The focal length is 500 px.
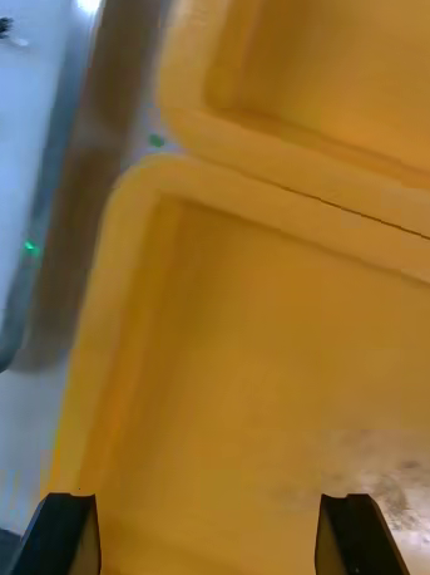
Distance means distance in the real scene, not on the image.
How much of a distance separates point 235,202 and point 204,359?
0.391 feet

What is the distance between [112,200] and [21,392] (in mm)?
170

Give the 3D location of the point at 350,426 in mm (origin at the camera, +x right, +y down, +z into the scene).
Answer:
(75, 76, 276)

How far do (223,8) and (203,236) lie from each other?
114 mm

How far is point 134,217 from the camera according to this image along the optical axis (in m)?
0.184

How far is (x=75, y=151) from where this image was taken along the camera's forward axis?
0.246 meters

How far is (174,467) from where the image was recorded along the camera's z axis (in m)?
0.300

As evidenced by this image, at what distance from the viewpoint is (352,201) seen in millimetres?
172

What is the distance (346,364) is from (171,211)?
0.400 feet

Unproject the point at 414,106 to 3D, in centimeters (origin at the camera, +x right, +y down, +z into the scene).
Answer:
(8.9, -8.1, 21.7)

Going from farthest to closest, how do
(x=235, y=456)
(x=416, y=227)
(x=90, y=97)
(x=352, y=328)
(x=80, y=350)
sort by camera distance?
(x=235, y=456)
(x=352, y=328)
(x=90, y=97)
(x=80, y=350)
(x=416, y=227)

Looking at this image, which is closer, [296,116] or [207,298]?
[296,116]

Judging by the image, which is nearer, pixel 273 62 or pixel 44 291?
pixel 273 62

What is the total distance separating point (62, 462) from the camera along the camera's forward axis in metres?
0.228

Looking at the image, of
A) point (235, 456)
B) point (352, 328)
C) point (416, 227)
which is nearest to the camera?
point (416, 227)

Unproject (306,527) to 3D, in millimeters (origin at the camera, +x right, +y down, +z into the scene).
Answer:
(55, 144, 302)

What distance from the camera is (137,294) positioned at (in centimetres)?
21.5

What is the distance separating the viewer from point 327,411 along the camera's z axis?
274 mm

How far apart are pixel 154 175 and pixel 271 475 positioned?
19.7 centimetres

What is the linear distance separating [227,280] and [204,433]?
94 millimetres

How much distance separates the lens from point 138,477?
306mm

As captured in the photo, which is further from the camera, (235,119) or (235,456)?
(235,456)

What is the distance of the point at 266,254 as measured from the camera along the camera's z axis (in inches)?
9.84
